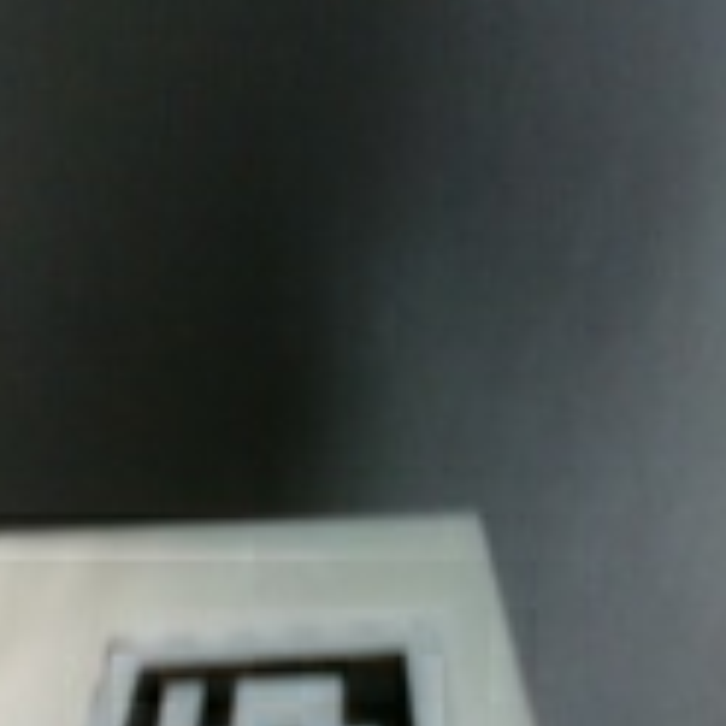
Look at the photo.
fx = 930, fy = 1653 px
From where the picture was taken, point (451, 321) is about 4.6 inches away.
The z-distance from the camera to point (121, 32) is 4.4 inches.
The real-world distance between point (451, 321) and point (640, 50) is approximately 1.1 inches.
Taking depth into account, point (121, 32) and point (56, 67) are 0.3 inches apart.
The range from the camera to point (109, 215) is 4.5 inches.
